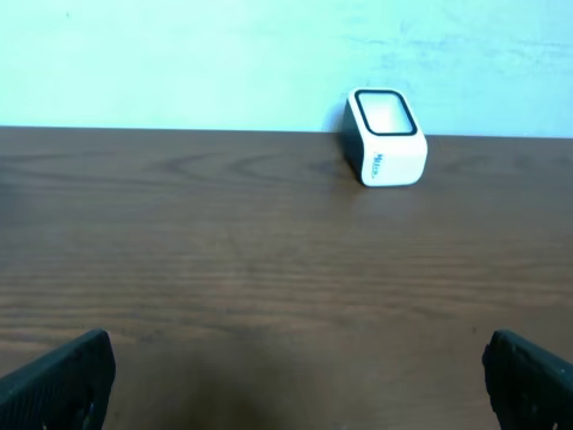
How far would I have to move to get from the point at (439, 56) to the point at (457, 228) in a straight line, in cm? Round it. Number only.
26
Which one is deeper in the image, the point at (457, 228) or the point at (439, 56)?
point at (439, 56)
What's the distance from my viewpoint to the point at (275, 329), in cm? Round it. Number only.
33
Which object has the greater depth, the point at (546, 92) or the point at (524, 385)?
point at (546, 92)
